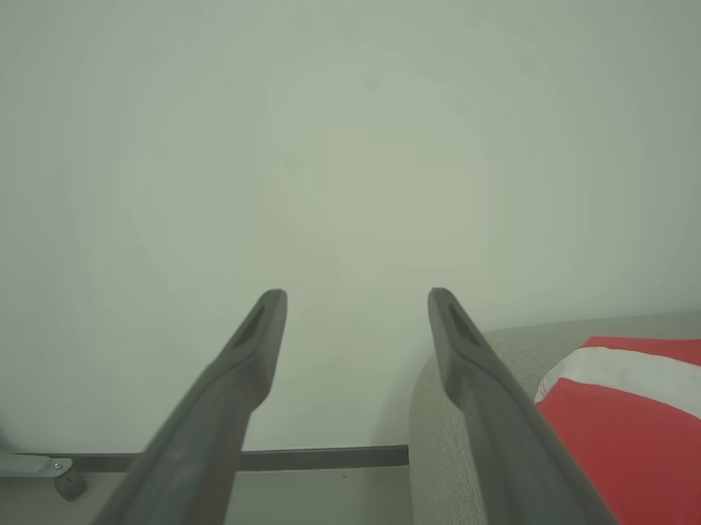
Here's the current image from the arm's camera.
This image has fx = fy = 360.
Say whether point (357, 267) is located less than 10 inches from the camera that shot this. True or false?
False
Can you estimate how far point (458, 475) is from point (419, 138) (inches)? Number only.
15
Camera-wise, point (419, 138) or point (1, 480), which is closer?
point (419, 138)
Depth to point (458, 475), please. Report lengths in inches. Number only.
12
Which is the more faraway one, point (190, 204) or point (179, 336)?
point (179, 336)
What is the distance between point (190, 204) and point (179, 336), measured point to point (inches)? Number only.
9
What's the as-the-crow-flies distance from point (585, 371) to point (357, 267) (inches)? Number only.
13
